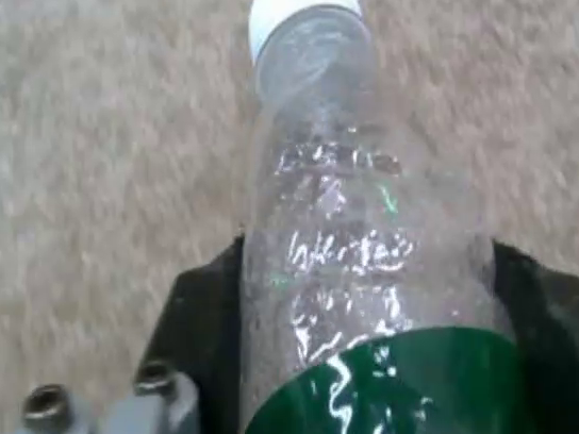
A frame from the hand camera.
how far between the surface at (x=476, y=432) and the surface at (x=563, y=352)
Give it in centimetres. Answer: The distance is about 1.9 cm.
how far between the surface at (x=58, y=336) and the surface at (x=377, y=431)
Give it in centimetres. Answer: The distance is about 9.7 cm.
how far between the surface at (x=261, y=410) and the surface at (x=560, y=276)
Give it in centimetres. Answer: The distance is about 6.0 cm.
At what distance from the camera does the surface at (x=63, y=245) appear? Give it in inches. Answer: I'd say 6.1 in.
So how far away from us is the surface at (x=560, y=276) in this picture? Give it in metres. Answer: Close to 0.097 m.
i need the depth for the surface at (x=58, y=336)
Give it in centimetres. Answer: 14.0 cm.
